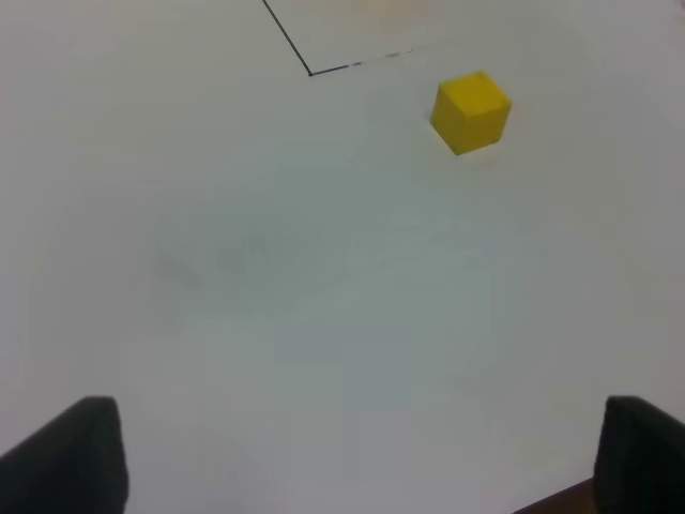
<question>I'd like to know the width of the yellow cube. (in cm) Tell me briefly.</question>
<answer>Just about 5.9 cm.</answer>
